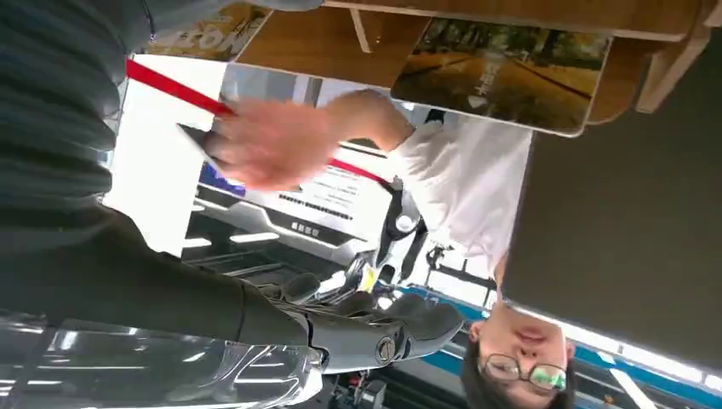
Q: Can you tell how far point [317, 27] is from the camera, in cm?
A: approximately 16.7 cm
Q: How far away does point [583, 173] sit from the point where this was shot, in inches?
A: approximately 5.8 in
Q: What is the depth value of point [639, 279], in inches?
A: approximately 5.1 in
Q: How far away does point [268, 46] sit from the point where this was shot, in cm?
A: approximately 17.2 cm
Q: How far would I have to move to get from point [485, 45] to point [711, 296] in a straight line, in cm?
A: approximately 11.6 cm
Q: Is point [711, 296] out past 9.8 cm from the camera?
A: yep
